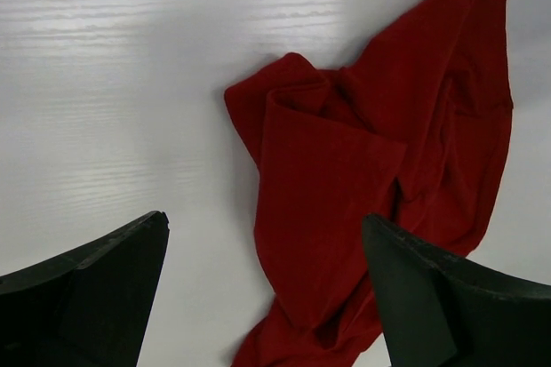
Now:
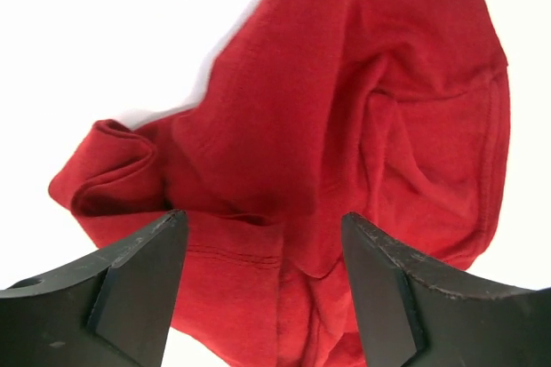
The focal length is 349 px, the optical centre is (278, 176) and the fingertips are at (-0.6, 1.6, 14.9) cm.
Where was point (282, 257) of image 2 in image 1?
[396, 173]
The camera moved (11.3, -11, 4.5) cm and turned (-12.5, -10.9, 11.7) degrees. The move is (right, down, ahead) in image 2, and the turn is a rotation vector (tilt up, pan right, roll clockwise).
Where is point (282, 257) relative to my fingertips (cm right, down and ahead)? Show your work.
Match in image 1: (396, 173)
Lens distortion: small
Without the rotation = (396, 173) rotated by (12.5, 10.9, -11.7) degrees = (470, 57)
Shift in y = 57 − 257 = -200 px
Pixels from centre = 57 − 176 = -119 px
Depth = (focal length × move down − pixels from centre × move ahead) ÷ shift = (349 × (-11) − (-119) × 4.5) ÷ (-200) = (-3839 − (-535.5)) ÷ (-200) = -3303.5 ÷ (-200) = 16.5 cm
Right of the camera = (x − centre x) × depth ÷ focal length = (282 − 278) × 16.5 ÷ 349 = 0.2 cm
Down from the camera = (y − centre y) × depth ÷ focal length = (257 − 176) × 16.5 ÷ 349 = 3.8 cm
From the fingertips = (right, down, depth) − fingertips = (0.2, 3.8, 16.5) − (-0.6, 1.6, 14.9) = (0.8, 2.2, 1.6) cm
If I closed now, would that point be between the fingertips? no
